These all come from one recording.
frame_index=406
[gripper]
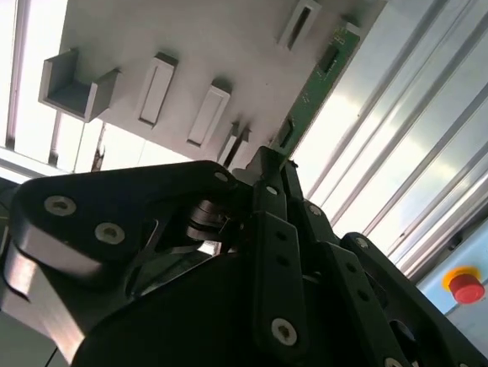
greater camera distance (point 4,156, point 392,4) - point 4,156
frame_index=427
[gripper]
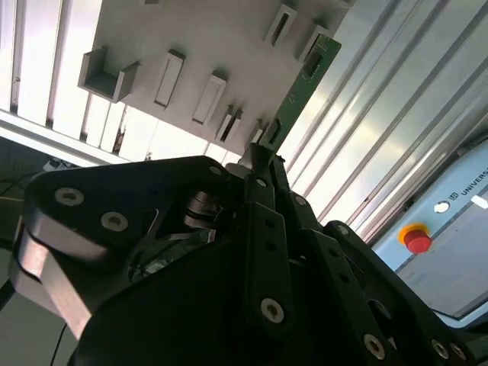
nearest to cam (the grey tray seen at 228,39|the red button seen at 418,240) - the grey tray
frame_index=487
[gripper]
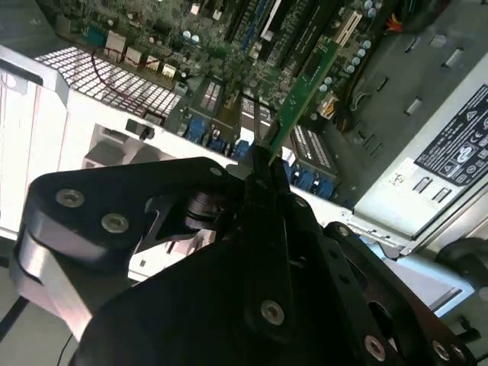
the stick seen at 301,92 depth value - 158 millimetres
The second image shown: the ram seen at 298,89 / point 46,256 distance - 134 millimetres
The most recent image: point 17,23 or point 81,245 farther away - point 17,23
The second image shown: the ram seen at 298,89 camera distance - 159 millimetres
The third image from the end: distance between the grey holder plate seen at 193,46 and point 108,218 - 209 millimetres
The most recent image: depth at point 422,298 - 531 millimetres
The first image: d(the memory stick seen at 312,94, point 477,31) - 182 millimetres
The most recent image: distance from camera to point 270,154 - 157 millimetres
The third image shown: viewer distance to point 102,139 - 393 millimetres
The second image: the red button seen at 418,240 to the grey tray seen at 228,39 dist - 316 millimetres
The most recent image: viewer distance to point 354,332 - 68 millimetres
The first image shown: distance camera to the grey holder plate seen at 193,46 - 255 millimetres
